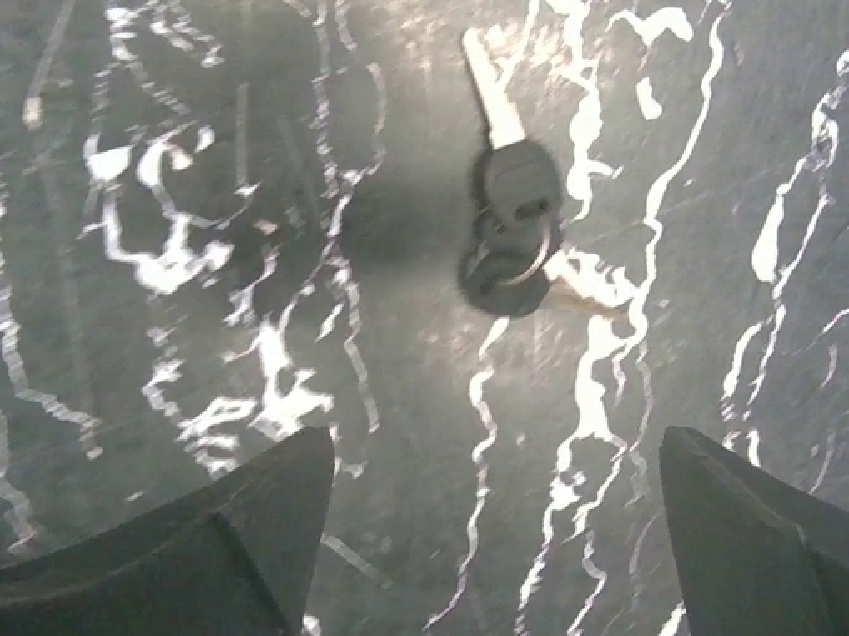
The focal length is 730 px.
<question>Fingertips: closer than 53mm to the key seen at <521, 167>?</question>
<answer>nope</answer>
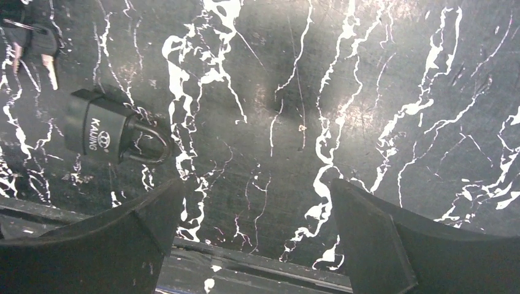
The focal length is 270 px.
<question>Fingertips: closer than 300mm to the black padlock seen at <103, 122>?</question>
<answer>yep</answer>
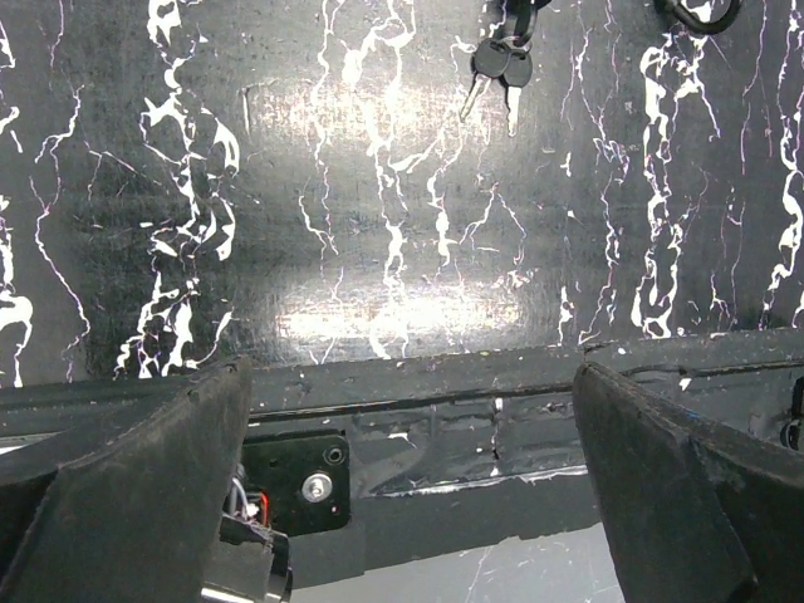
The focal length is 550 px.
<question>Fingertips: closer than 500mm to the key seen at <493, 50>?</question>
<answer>yep</answer>
